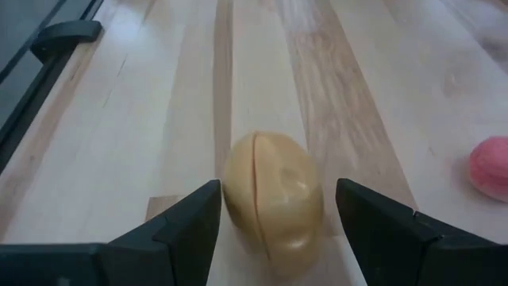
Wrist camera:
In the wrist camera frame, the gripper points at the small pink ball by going up.
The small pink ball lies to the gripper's right.
